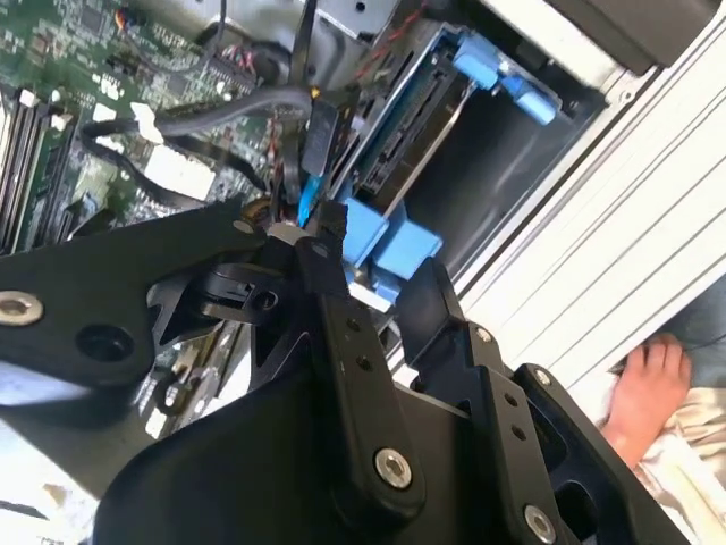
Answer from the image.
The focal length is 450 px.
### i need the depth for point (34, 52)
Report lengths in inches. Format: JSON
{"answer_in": 11.2}

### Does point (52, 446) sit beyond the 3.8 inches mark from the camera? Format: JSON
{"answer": false}

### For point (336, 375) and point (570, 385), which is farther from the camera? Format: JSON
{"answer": "point (570, 385)"}

